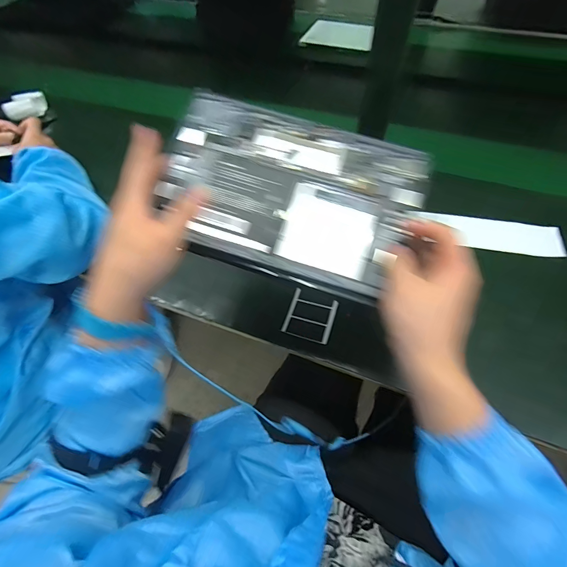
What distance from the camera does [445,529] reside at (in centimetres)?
26.8

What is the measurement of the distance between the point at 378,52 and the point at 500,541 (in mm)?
529

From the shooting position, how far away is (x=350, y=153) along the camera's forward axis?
349 millimetres

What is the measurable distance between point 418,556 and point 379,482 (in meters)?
0.226

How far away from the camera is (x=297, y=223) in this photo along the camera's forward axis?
335mm

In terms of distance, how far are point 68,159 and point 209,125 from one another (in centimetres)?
35.6

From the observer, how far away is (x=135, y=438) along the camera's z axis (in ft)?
1.042

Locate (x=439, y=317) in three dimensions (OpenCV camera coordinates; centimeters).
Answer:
(13.1, 2.8, 27.8)

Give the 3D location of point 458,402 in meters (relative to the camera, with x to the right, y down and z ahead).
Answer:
(0.137, 0.093, 0.258)

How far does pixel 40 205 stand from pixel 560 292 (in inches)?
27.02

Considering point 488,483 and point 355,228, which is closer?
point 488,483

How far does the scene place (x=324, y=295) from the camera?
1.484 feet

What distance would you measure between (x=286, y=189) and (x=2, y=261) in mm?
375

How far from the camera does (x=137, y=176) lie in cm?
29.0

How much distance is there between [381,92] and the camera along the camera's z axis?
46.6 centimetres

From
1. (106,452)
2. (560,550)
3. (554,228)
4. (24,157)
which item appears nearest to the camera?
(560,550)

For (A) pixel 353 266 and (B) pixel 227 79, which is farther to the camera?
(B) pixel 227 79

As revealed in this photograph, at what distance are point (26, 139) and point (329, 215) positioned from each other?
1.949 feet

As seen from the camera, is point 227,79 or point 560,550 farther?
point 227,79

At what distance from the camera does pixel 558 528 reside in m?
0.233

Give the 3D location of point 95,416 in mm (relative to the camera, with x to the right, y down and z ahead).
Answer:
(-164, 116, 289)

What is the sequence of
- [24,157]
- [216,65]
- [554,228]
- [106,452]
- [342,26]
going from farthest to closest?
[216,65], [342,26], [24,157], [554,228], [106,452]

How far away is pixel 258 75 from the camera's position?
125.2 centimetres
